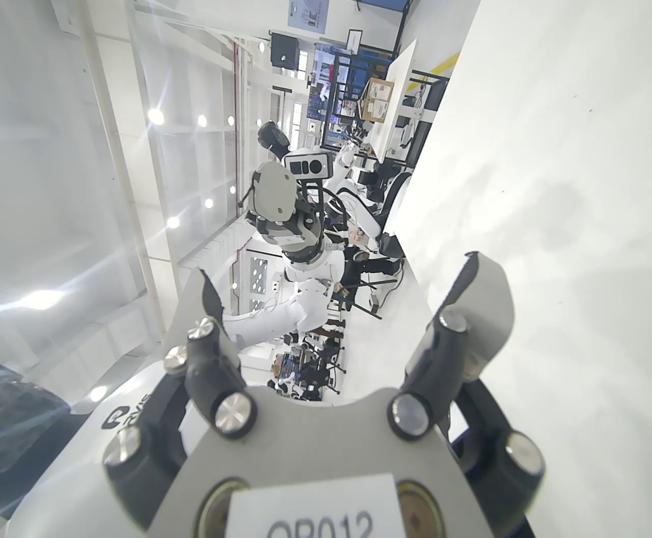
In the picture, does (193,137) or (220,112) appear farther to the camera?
(220,112)

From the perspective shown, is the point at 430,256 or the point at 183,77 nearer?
the point at 430,256

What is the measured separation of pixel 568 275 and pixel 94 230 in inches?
197.37

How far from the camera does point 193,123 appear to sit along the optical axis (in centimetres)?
448.5

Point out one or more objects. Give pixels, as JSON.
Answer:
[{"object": "printed white label", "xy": [310, 504]}]

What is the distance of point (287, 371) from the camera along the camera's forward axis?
445.3 cm

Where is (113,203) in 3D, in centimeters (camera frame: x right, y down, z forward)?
(-346.2, -87.3, 358.2)

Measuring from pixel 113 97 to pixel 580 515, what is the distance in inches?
197.25

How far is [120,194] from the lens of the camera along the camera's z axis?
3.650 meters

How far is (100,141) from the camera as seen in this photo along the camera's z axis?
322.1 cm

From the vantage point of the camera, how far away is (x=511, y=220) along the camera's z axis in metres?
0.247

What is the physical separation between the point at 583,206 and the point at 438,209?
9.28 inches

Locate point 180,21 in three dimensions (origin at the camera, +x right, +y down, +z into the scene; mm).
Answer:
(-2614, -4084, 3878)

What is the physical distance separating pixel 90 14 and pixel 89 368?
496.8 cm

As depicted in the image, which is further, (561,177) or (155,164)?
(155,164)

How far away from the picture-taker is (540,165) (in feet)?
0.740

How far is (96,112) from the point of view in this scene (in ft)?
10.152

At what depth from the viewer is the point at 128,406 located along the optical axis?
34.8 cm
